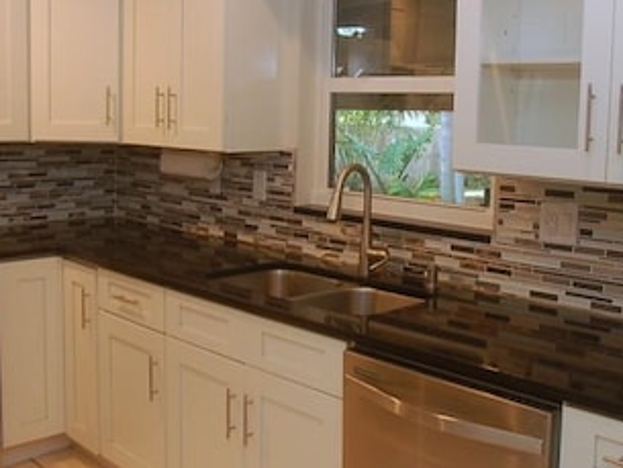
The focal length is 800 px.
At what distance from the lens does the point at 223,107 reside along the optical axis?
2816 mm

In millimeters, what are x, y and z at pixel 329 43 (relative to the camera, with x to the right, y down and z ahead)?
(67, -719, 3017)

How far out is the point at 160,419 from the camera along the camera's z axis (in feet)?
8.96

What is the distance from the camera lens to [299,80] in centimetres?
302

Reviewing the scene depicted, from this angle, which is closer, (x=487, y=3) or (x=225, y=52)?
(x=487, y=3)

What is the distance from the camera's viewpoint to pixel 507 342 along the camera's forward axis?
202cm

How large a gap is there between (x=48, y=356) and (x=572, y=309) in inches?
76.0

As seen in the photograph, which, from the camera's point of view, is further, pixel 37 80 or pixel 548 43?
pixel 37 80

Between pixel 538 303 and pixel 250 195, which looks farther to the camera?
pixel 250 195

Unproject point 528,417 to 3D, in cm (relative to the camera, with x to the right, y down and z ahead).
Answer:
(45, 38, 176)

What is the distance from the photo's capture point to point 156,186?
364 cm

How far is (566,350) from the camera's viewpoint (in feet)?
6.48

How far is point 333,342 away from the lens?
2153mm

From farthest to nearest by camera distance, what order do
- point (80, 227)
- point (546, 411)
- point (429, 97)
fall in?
point (80, 227) → point (429, 97) → point (546, 411)

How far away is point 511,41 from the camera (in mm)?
2196

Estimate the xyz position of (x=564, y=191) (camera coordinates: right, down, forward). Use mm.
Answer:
(711, -124, 2338)

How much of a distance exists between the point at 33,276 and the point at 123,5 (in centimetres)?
113

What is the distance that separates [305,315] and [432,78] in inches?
39.2

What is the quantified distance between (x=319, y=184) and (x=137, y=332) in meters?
0.90

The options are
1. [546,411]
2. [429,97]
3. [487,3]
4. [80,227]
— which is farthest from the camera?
[80,227]

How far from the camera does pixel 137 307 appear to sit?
2.76 m

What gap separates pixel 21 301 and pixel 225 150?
3.21 ft

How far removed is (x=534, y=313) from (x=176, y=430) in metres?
1.21
